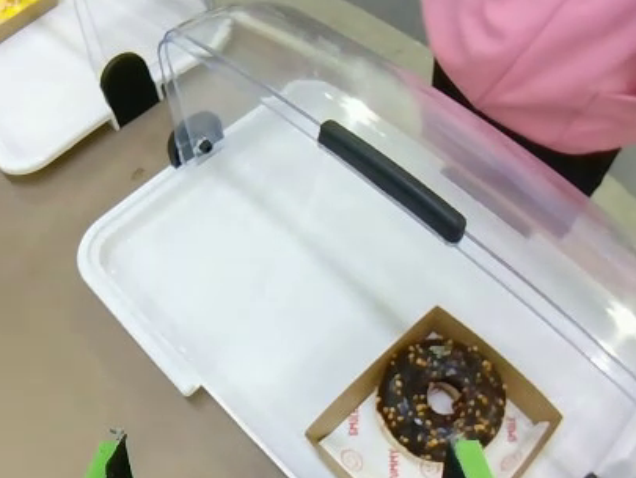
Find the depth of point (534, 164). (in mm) Somewhere near 333 mm.
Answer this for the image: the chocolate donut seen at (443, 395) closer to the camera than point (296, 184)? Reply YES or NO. YES
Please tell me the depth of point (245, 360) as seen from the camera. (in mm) Approximately 431 mm.
